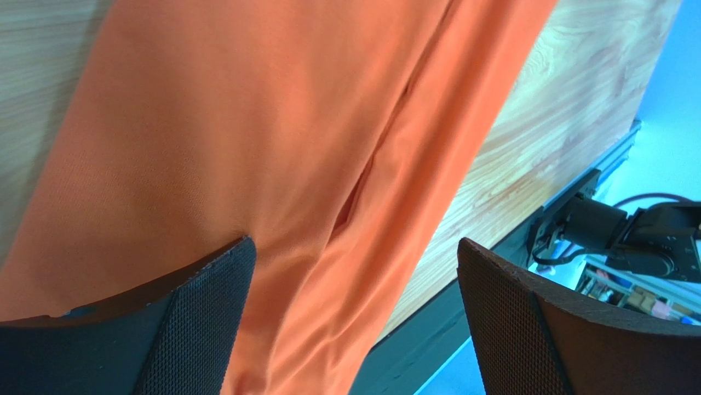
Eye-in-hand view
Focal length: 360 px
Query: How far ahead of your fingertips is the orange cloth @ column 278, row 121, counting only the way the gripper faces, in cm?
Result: Approximately 3.2 cm.
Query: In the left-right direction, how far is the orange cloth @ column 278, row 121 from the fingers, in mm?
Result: Approximately 30 mm left.
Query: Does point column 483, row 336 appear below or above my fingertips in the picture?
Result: In the picture, point column 483, row 336 is below the fingertips.
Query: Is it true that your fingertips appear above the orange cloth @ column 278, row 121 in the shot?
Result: No.
